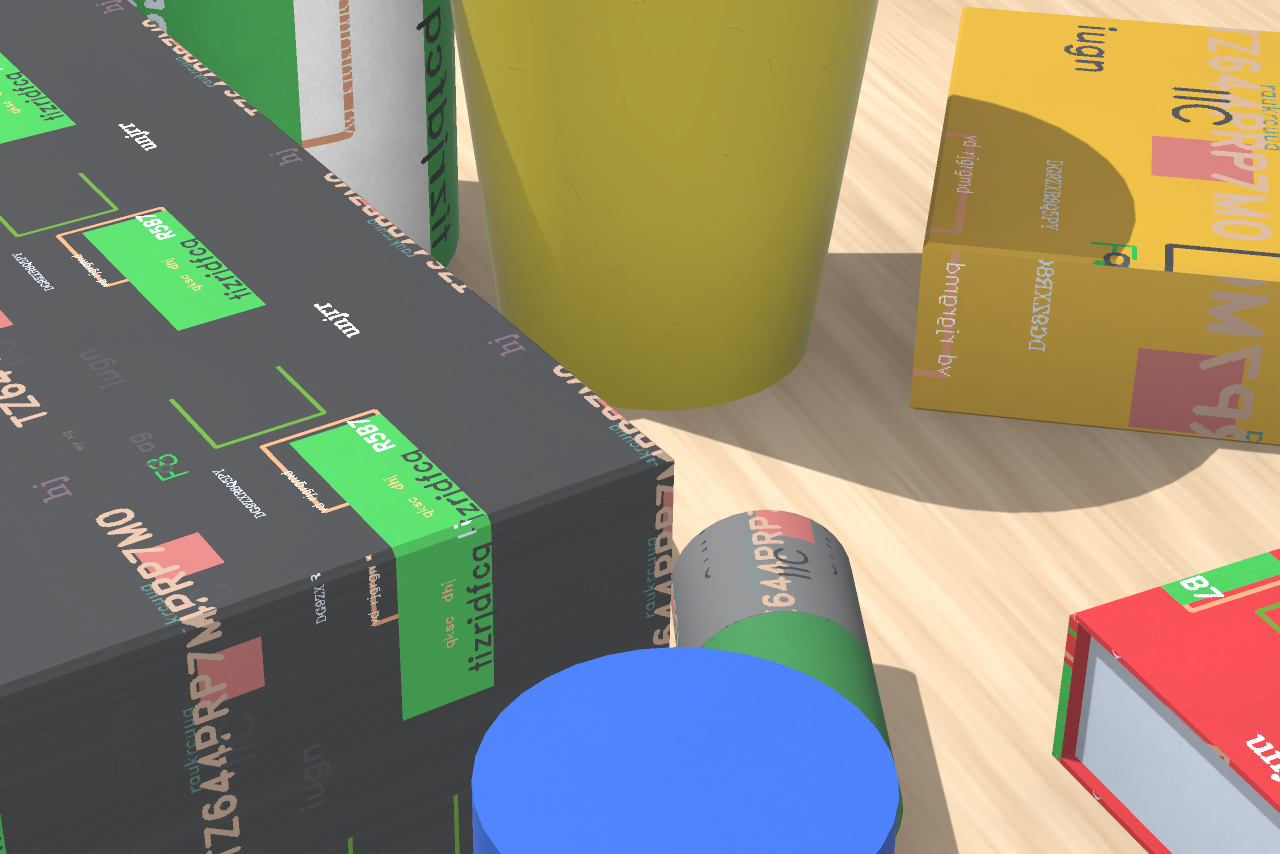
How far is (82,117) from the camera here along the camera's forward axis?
34.6cm

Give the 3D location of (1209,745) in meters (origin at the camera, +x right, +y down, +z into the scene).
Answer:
(0.071, 0.040, 0.332)

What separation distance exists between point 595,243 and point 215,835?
17.0 cm

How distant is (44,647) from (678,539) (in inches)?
6.68

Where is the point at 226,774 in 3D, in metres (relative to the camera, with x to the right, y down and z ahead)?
(-0.041, 0.035, 0.267)

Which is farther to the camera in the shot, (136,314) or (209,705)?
(136,314)

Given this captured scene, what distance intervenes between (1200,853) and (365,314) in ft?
0.425

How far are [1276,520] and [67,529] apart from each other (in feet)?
0.708

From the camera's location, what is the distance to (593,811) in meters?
0.184

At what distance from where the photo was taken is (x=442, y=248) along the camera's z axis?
0.466 m

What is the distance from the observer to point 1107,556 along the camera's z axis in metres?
0.407

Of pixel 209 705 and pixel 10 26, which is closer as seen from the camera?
pixel 209 705

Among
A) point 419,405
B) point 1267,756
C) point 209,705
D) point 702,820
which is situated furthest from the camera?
point 1267,756

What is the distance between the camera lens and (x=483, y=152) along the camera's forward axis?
0.430 meters

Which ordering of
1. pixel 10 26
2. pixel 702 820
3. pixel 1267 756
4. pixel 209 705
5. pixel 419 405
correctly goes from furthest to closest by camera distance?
pixel 10 26 > pixel 1267 756 > pixel 419 405 > pixel 209 705 > pixel 702 820

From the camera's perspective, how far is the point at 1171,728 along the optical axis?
0.342 m

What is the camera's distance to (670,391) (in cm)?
43.8

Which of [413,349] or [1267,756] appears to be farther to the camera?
[1267,756]

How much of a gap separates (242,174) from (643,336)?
11.1cm

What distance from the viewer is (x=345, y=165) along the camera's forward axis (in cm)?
43.6

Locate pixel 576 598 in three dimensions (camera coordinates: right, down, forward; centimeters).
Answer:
(-0.7, 1.8, 28.3)

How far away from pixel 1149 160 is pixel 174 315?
20.4 centimetres

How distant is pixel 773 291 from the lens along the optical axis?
43.3 cm
